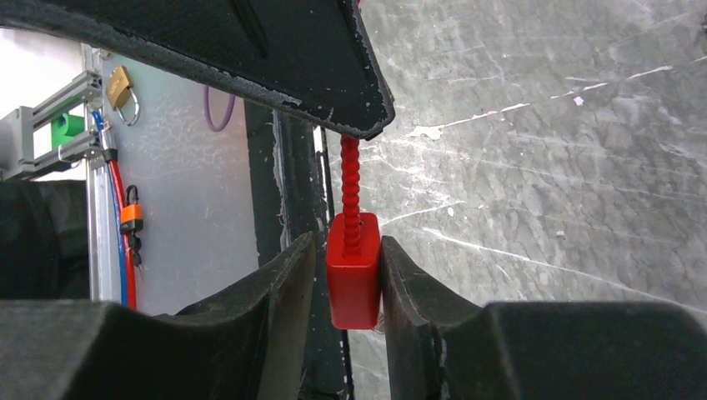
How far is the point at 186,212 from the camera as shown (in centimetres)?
55.4

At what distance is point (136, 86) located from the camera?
64.0 cm

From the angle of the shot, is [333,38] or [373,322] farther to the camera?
[373,322]

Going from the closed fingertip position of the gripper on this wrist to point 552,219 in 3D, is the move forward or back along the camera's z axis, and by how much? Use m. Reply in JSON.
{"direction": "forward", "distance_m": 0.157}

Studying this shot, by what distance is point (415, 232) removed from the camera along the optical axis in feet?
1.206

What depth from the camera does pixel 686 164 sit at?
26.4cm

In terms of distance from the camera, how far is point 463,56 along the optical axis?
34.9 centimetres

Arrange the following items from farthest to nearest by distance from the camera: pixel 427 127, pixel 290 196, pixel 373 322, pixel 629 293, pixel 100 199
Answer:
pixel 100 199 → pixel 290 196 → pixel 427 127 → pixel 629 293 → pixel 373 322

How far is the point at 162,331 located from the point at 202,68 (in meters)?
0.052

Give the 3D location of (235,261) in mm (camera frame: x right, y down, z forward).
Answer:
(-170, 86, 494)

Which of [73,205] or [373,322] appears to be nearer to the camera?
[373,322]

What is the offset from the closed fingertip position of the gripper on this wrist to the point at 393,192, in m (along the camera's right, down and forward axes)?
(0.041, -0.024, 0.232)

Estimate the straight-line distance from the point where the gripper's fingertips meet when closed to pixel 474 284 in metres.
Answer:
0.227

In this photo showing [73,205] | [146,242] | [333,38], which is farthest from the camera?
[73,205]

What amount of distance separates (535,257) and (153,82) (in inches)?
25.14

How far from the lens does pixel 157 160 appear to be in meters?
0.600

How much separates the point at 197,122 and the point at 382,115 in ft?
1.735

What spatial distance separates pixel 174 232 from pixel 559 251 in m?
0.530

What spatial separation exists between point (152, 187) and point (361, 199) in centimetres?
40.7

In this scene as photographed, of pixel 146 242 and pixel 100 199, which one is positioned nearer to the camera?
pixel 146 242

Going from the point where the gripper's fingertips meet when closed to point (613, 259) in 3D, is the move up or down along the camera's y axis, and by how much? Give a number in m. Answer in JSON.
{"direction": "down", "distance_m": 0.030}

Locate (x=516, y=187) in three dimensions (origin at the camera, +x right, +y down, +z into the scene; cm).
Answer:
(13.9, -1.0, 32.2)

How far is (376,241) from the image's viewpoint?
127 mm

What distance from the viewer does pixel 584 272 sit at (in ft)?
0.960

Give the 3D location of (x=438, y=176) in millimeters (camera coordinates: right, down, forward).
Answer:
(78, -22, 358)

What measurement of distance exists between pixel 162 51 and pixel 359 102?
44 millimetres

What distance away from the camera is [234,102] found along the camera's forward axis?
1.659 ft
